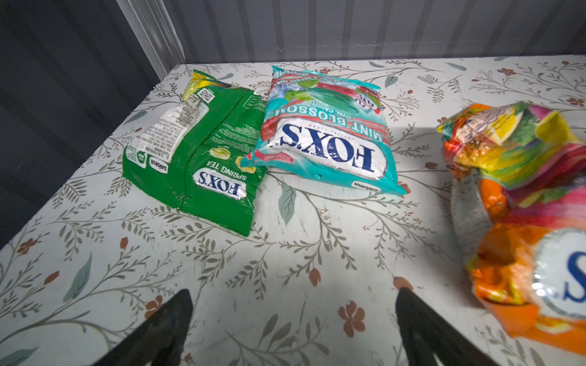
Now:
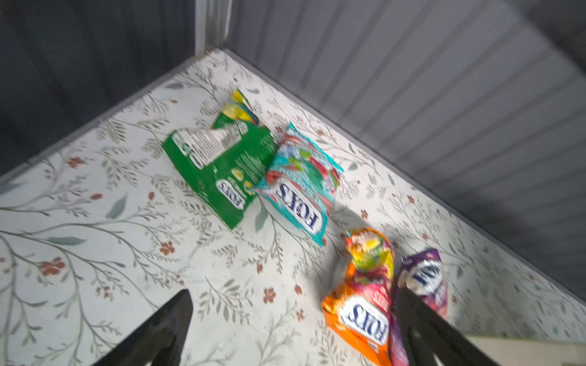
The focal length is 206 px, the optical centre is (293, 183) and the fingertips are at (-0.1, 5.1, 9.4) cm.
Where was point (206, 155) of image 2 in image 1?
[165, 148]
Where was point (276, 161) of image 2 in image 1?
[270, 108]
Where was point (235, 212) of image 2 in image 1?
[237, 206]
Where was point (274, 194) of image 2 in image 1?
[281, 146]
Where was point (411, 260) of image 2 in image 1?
out of view
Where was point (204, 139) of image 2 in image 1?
[155, 131]
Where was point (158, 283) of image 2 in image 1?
out of view
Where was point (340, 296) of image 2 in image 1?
[512, 253]
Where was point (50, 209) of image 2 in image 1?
out of view
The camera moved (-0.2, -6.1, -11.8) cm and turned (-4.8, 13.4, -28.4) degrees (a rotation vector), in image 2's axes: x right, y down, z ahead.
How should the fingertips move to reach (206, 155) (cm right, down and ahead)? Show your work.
Same point in image 1: (165, 148)
Lens distortion: small
Without the rotation = (165, 148) rotated by (4.8, -13.4, 28.4) degrees = (129, 39)
Parallax in y = 39 − 155 = -116 px
Pixels from centre = 39 − 183 = -144 px
Depth = (focal length × move down − pixels from centre × move ahead) ÷ parallax = (206 × (-6.1) − (-144) × (-11.8)) ÷ (-116) = (-1256.6 − 1699.2) ÷ (-116) = -2955.8 ÷ (-116) = 25.5 cm
Right of the camera ≈ -10.7 cm
Down from the camera ≈ -3.3 cm
Offset = (right, down, depth) − fingertips = (-10.7, -3.3, 25.5) − (-0.1, 5.1, 9.4) = (-10.6, -8.4, 16.1) cm
Between the fingers? no
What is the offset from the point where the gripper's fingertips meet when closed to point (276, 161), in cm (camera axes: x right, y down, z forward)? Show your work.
Same point in image 1: (270, 108)
Lens distortion: small
Without the rotation = (270, 108) rotated by (4.8, -13.4, 28.4) degrees = (266, 71)
Parallax in y = 71 − 161 = -90 px
Pixels from centre = 71 − 183 = -112 px
Depth = (focal length × move down − pixels from centre × move ahead) ÷ parallax = (206 × (-6.1) − (-112) × (-11.8)) ÷ (-90) = (-1256.6 − 1321.6) ÷ (-90) = -2578.2 ÷ (-90) = 28.6 cm
Right of the camera ≈ -2.3 cm
Down from the camera ≈ -2.9 cm
Offset = (right, down, depth) − fingertips = (-2.3, -2.9, 28.6) − (-0.1, 5.1, 9.4) = (-2.2, -8.0, 19.2) cm
Between the fingers? no
